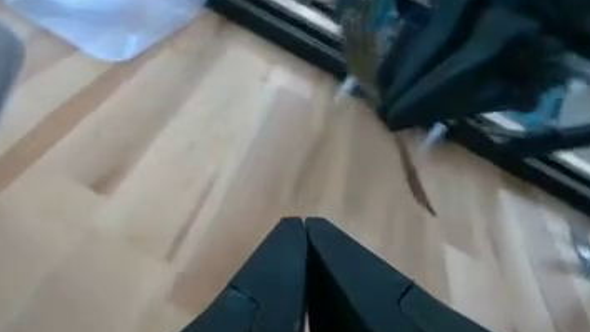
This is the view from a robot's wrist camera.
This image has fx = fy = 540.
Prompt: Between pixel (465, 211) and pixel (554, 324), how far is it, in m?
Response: 0.114 m.

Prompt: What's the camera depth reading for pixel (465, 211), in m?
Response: 0.486 m.

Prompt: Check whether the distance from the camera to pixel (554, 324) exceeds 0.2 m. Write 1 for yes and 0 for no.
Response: 1

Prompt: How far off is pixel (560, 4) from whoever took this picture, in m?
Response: 0.252 m.

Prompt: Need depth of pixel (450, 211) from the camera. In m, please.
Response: 0.473 m.

